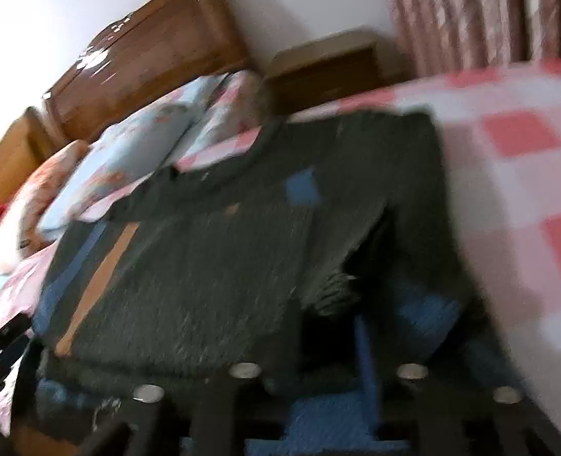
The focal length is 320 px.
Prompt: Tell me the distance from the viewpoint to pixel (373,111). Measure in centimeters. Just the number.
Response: 23.0

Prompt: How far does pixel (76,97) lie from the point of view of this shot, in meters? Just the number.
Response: 1.592

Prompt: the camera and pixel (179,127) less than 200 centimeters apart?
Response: Yes

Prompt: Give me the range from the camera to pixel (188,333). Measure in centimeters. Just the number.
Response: 15.7

